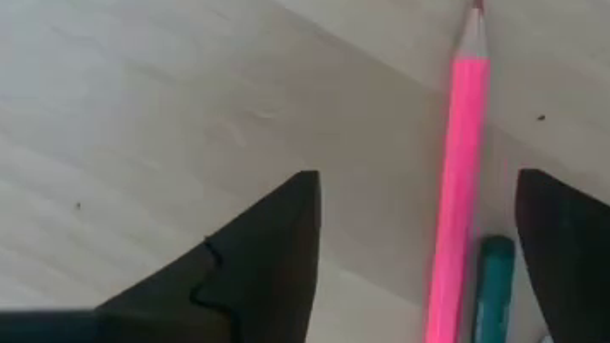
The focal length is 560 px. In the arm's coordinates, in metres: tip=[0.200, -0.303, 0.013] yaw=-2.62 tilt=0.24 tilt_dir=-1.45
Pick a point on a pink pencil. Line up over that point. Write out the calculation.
Pink pencil: at (463, 200)
Going straight down, the gripper lands at: (408, 174)
Offset right in the image ≈ 0.013 m
Offset up in the image ≈ -0.006 m
Image right, in the arm's axes = (cos(yaw), sin(yaw)) = (cos(-2.62), sin(-2.62)) = (-0.867, -0.498)
Image up, in the arm's axes = (-sin(yaw), cos(yaw)) = (0.498, -0.867)
Move = offset right × image right + offset up × image up = 0.013 × (-0.867, -0.498) + (-0.006) × (0.498, -0.867) = (-0.014, -0.001) m
New position = tip + move = (0.200, -0.303) + (-0.014, -0.001) = (0.186, -0.304) m
Length of the move = √((-0.014)² + (-0.001)²) = 0.014 m
Lined up before moving (within 0.02 m)? 0.014 < 0.02, so yes
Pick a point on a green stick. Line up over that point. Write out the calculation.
Green stick: at (487, 311)
Going straight down, the gripper lands at: (408, 174)
Offset right in the image ≈ 0.020 m
Offset up in the image ≈ -0.034 m
Image right, in the arm's axes = (cos(yaw), sin(yaw)) = (cos(-2.62), sin(-2.62)) = (-0.867, -0.498)
Image up, in the arm's axes = (-sin(yaw), cos(yaw)) = (0.498, -0.867)
Move = offset right × image right + offset up × image up = 0.020 × (-0.867, -0.498) + (-0.034) × (0.498, -0.867) = (-0.034, 0.020) m
New position = tip + move = (0.200, -0.303) + (-0.034, 0.020) = (0.166, -0.283) m
Length of the move = √((-0.034)² + 0.020²) = 0.039 m
Lined up before moving (within 0.02 m)? 0.039 ≥ 0.02, so no
